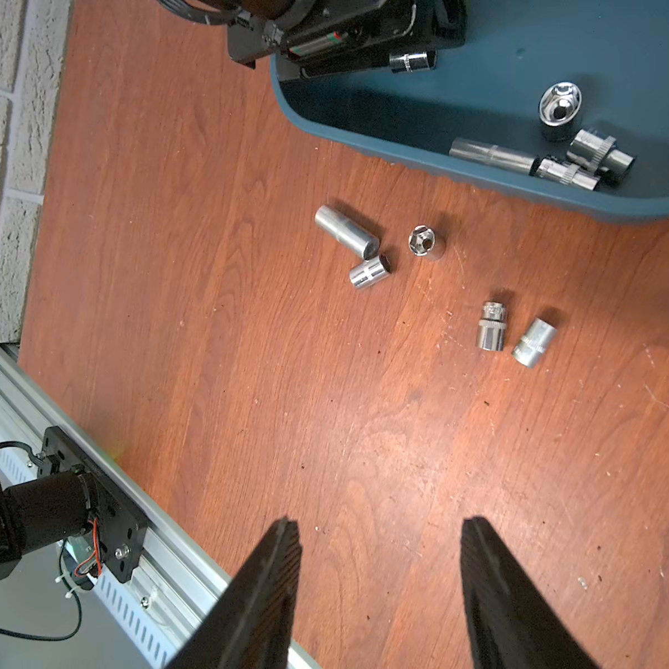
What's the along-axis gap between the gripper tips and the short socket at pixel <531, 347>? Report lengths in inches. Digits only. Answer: 4.4
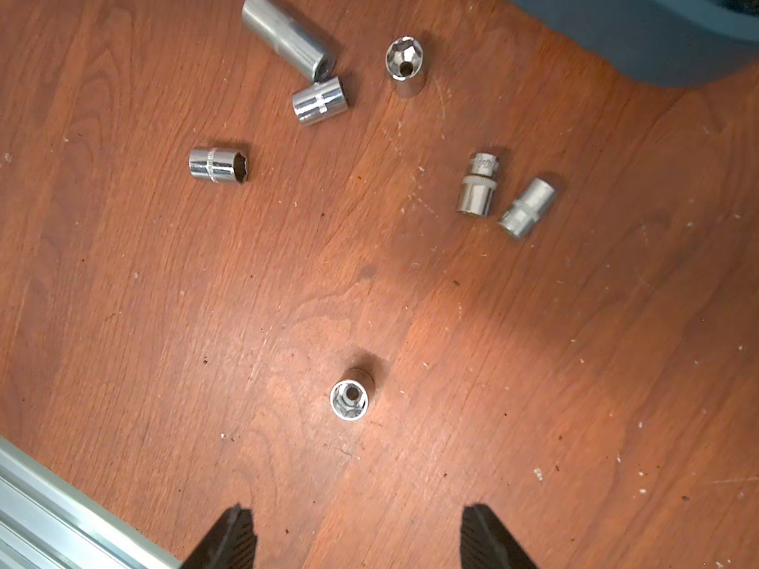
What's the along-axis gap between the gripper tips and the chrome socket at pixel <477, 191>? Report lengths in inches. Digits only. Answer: 4.7
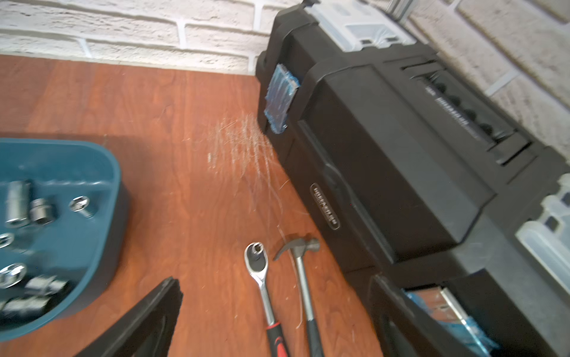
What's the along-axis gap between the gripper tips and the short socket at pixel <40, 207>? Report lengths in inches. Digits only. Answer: 4.7
